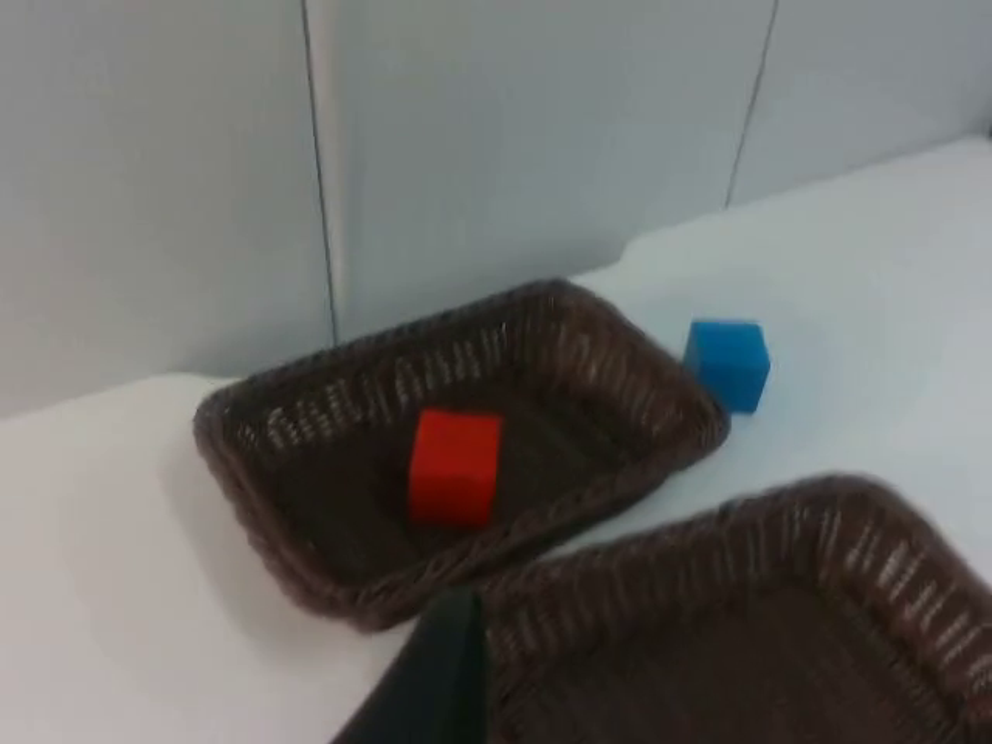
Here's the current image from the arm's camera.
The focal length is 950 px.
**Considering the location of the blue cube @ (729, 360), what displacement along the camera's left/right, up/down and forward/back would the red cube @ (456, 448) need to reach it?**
right: 183 mm; up: 55 mm; forward: 107 mm

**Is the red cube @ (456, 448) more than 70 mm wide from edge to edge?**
no

